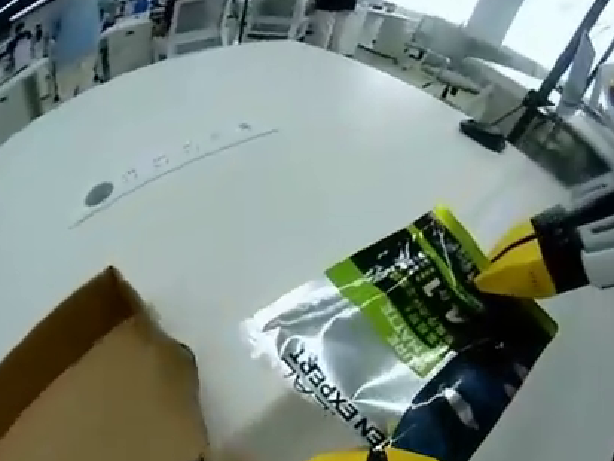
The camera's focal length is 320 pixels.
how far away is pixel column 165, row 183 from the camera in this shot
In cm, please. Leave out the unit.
33.2

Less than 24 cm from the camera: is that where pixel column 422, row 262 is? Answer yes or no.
yes

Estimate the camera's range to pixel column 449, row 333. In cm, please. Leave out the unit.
14.3

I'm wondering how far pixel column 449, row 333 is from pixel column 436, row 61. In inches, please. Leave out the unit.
110.1

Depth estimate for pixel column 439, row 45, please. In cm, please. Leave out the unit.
325.0

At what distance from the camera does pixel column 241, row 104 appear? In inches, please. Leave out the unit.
19.3

